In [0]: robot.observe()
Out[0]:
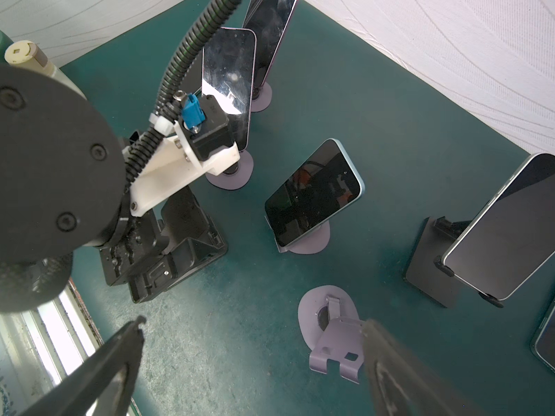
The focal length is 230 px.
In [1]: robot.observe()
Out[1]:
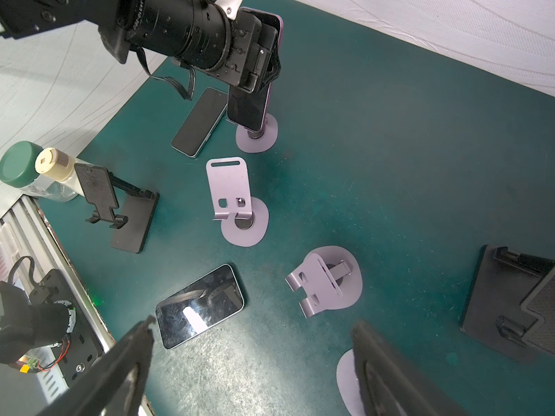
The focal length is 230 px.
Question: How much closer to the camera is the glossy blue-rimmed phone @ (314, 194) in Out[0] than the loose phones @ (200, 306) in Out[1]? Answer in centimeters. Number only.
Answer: 9

